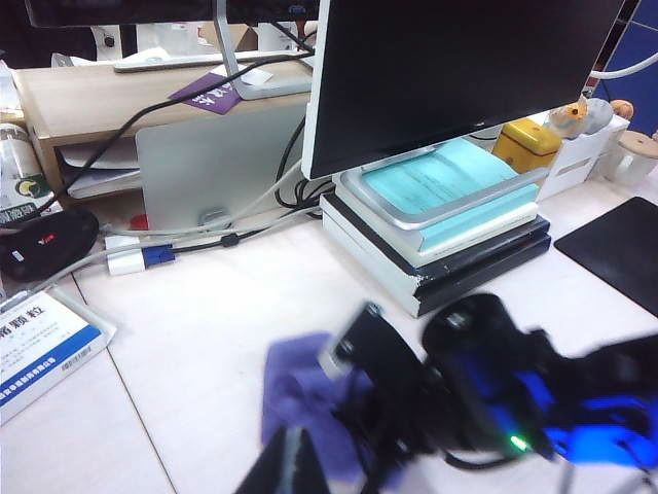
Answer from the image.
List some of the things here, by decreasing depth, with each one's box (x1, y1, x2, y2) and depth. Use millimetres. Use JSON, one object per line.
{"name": "black mouse pad", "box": [554, 198, 658, 317], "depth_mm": 771}
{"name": "yellow box", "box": [492, 118, 561, 173], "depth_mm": 739}
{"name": "cyan notebook", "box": [363, 138, 539, 249], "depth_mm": 692}
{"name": "purple card", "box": [169, 73, 242, 115], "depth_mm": 663}
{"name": "wooden desk shelf", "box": [13, 62, 308, 189], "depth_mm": 598}
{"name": "plastic jar", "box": [0, 123, 41, 180], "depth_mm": 593}
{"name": "black book", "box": [322, 195, 551, 316], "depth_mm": 574}
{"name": "computer monitor", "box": [302, 0, 623, 178], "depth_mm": 453}

